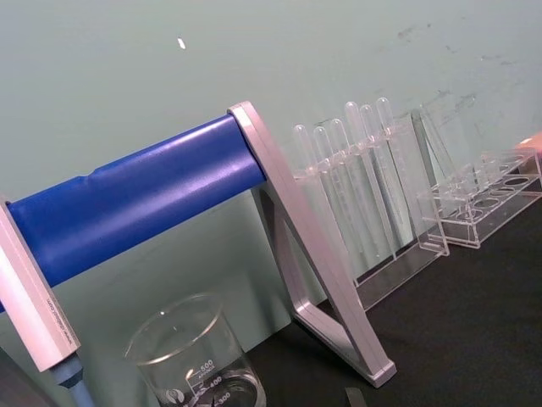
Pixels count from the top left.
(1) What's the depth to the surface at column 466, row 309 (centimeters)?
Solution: 36.7
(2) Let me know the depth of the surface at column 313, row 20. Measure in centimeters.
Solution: 49.3
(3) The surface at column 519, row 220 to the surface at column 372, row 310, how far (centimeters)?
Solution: 26.4
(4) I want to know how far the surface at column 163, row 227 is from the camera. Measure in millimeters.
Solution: 270
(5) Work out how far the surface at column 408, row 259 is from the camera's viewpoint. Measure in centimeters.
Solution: 47.0
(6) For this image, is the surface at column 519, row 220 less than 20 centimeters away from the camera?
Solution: no
